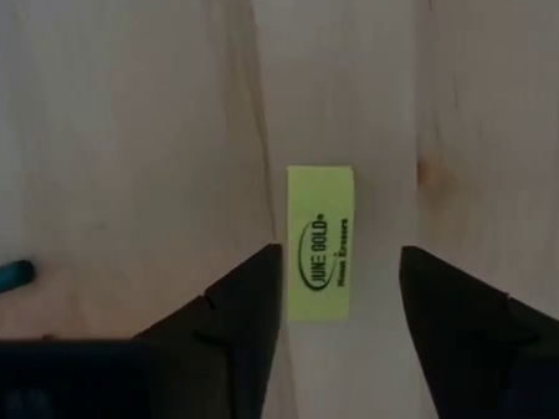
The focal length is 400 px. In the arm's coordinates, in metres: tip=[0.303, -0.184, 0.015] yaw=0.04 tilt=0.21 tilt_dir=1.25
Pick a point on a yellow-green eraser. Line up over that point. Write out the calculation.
Yellow-green eraser: pixel (319, 260)
Going straight down, the gripper lands at: (339, 250)
Offset right in the image ≈ -0.006 m
Offset up in the image ≈ -0.004 m
Image right, in the arm's axes = (cos(yaw), sin(yaw)) = (cos(0.04), sin(0.04)) = (0.999, 0.040)
Image up, in the arm's axes = (-sin(yaw), cos(yaw)) = (-0.040, 0.999)
Move = offset right * image right + offset up * image up = -0.006 * (0.999, 0.040) + (-0.004) * (-0.040, 0.999) = (-0.006, -0.004) m
Goal = tip + move = (0.303, -0.184) + (-0.006, -0.004) = (0.297, -0.188) m
Distance to move = sqrt((-0.006)^2 + (-0.004)^2) = 0.007 m
Lined up before the move (within 0.02 m)? 0.007 < 0.02, so yes
